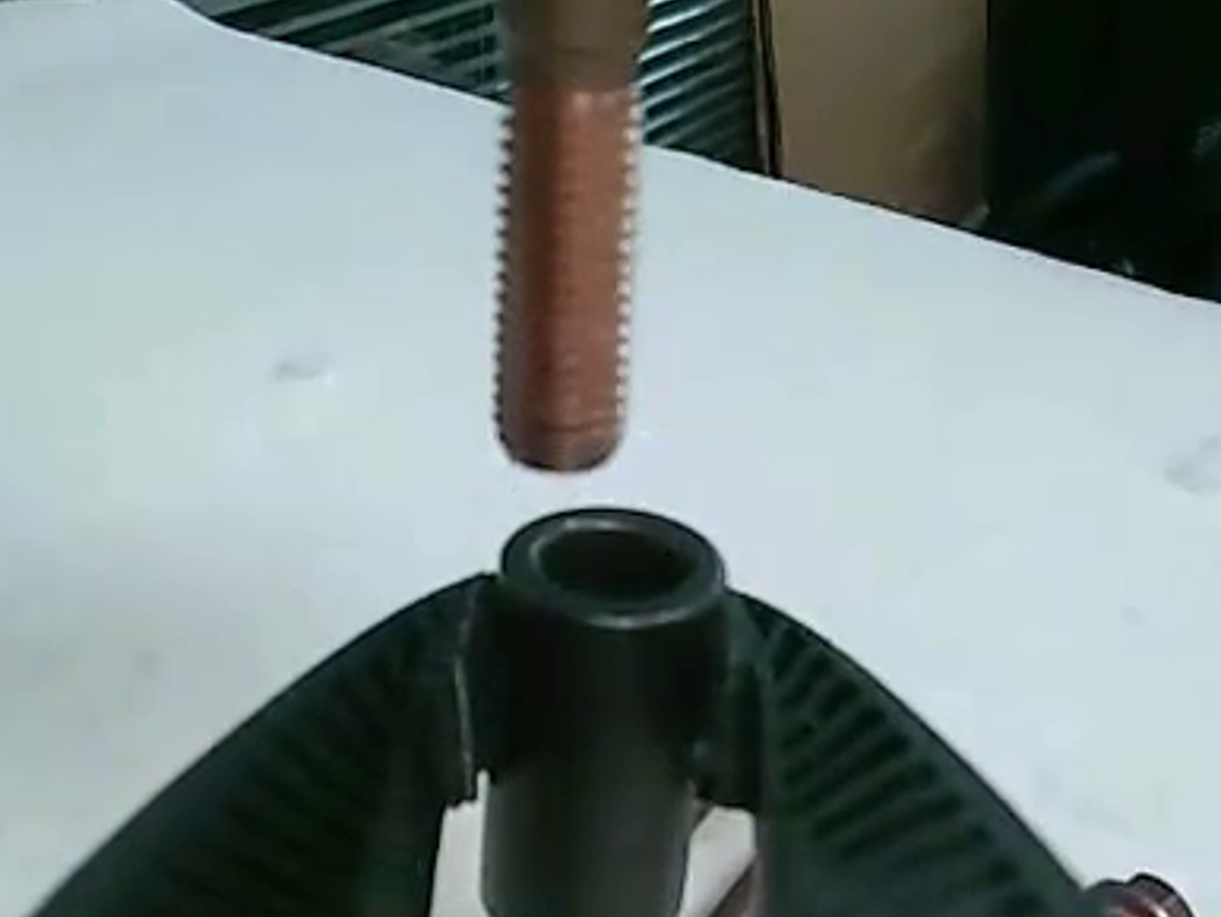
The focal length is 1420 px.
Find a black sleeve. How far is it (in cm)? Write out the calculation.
Location: (605, 732)
Endpoints: (497, 712), (706, 764)
Size in pixels = √((706 − 497)² + (764 − 712)²) = 215 px
Real size ≈ 1.9 cm
Distance = focal length × real size / size in pixels = 1420 × 1.9 / 215 = 12.5 cm
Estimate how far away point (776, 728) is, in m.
0.108
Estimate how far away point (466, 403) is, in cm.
43.3
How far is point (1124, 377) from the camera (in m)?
0.452
